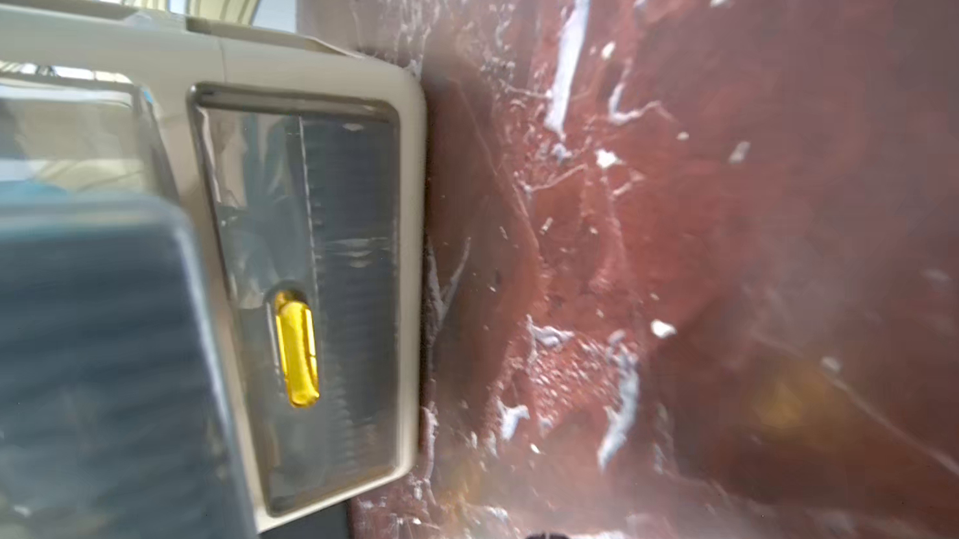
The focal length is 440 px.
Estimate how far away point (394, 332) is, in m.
0.216
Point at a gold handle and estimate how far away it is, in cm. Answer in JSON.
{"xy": [296, 337], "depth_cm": 18.0}
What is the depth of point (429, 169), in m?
0.195
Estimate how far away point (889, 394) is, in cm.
6.5
